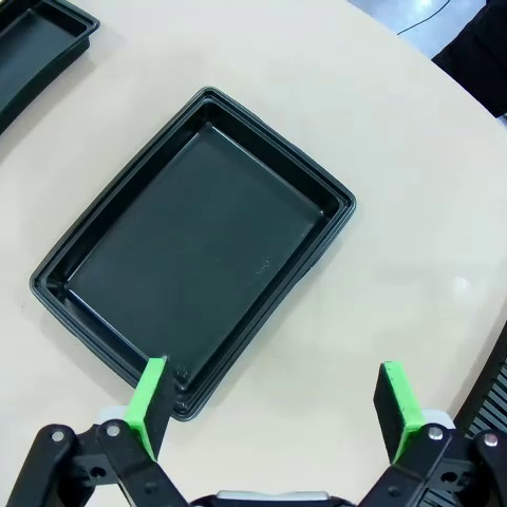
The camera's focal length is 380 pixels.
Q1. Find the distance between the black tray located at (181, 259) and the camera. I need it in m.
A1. approx. 0.259 m

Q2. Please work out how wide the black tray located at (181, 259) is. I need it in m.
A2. approx. 0.134 m

